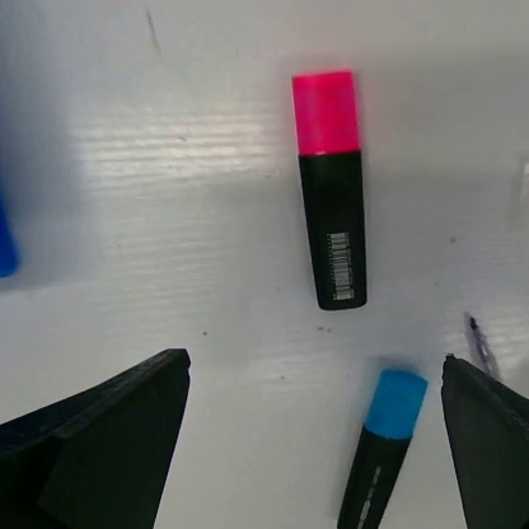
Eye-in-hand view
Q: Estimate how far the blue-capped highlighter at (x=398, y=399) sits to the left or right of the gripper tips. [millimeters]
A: For the blue-capped highlighter at (x=398, y=399): 40 millimeters to the right.
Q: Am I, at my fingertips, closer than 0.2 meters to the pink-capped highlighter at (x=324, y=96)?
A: Yes
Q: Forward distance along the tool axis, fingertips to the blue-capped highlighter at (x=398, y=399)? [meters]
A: 0.045 meters ahead.
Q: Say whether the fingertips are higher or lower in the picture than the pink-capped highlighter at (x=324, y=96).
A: In the picture, the fingertips appear lower than the pink-capped highlighter at (x=324, y=96).
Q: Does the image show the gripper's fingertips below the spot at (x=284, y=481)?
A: No.
